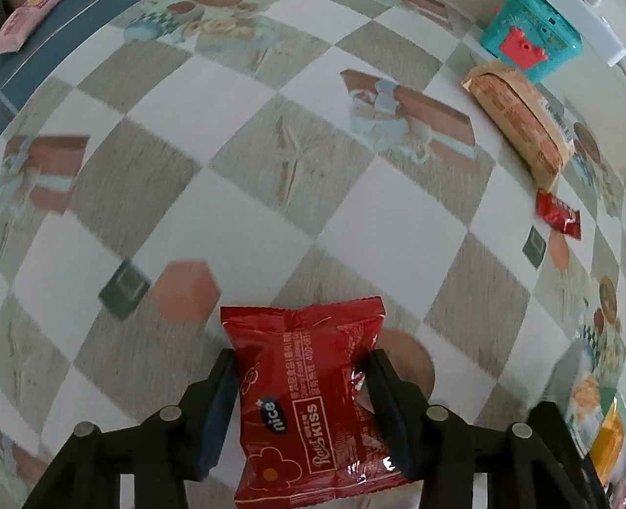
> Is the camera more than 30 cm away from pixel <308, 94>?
No
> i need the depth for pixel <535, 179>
Looks like 17.2 cm.
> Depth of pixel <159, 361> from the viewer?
11.7 cm or so.
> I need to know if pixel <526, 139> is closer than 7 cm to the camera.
No
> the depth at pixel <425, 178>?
Pixel <425, 178> sits about 15.7 cm away.
